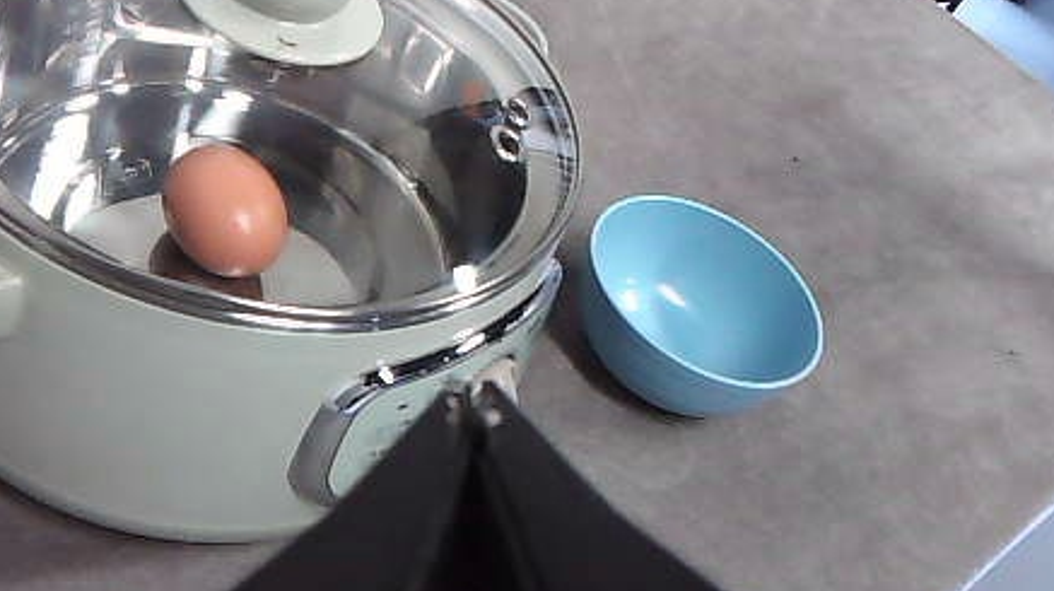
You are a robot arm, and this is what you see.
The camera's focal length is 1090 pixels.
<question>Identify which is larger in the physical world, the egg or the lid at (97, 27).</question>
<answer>the lid</answer>
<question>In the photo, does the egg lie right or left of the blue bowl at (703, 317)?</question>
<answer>left</answer>
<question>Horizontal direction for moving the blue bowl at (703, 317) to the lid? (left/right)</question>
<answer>left</answer>
